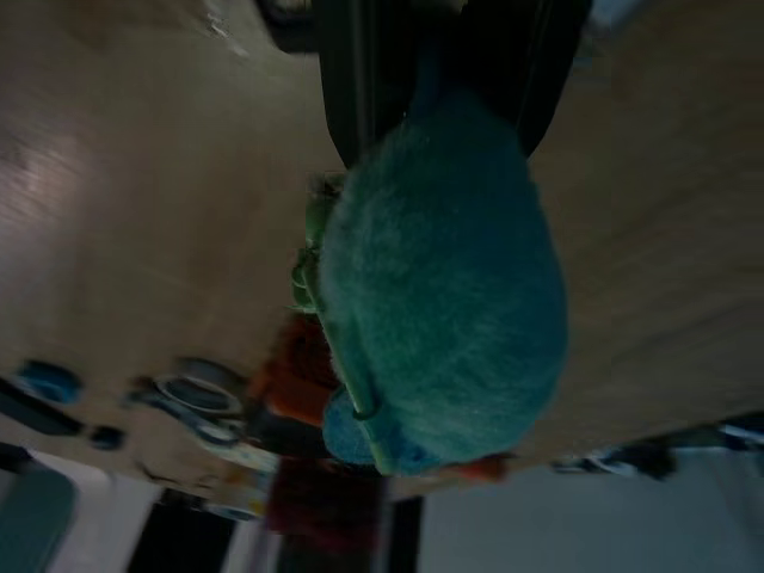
Prompt: Length of the plush @ (442, 285)?
Response: 0.054 metres

Prompt: Tell me the width of the plush @ (442, 285) in the real world.
Response: 0.036 metres

Prompt: please estimate depth for the plush @ (442, 285)
Response: 0.063 metres

